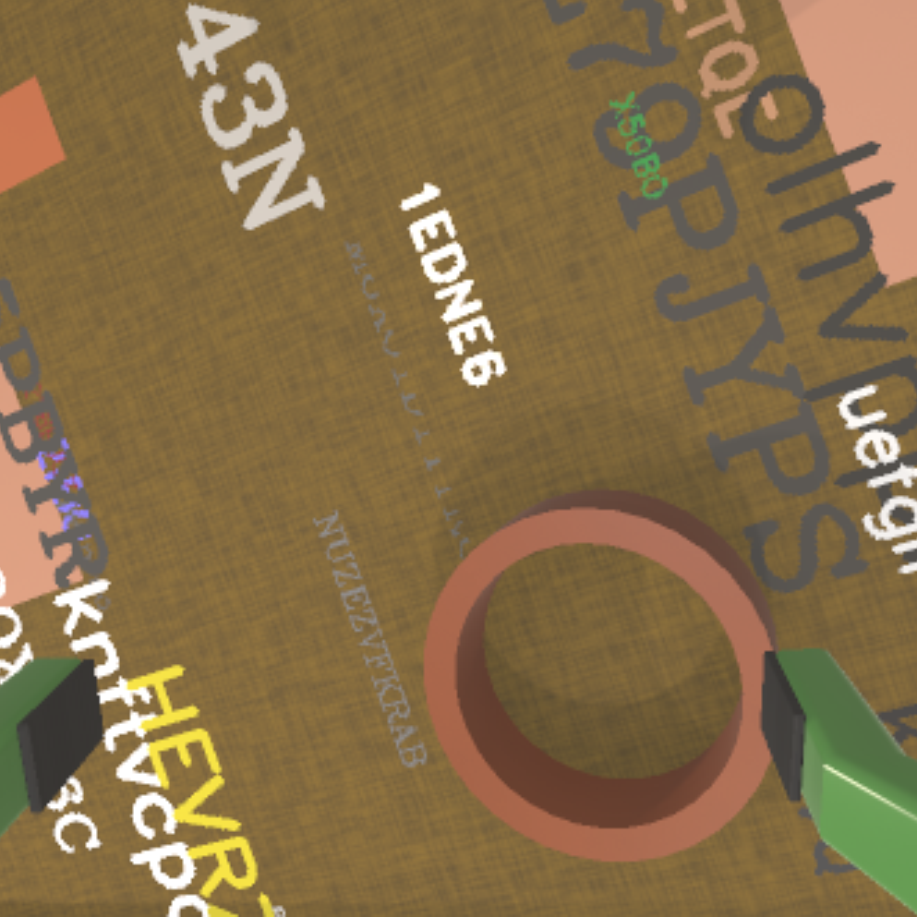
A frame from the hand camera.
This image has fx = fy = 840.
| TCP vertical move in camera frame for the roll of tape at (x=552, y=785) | Down. |
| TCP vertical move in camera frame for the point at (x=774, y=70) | Up. |
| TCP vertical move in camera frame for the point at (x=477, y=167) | Up. |
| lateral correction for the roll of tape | Right 18 millimetres. |
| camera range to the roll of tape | 235 millimetres. |
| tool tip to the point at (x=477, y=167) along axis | 131 millimetres. |
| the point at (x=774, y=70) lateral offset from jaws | Right 76 millimetres. |
